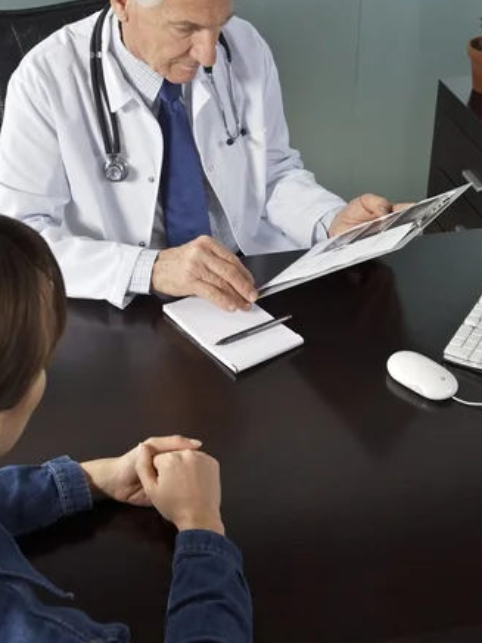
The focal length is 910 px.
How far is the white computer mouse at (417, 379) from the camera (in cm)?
118.1
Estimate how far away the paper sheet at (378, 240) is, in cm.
138.8
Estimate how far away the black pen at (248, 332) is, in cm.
129.2
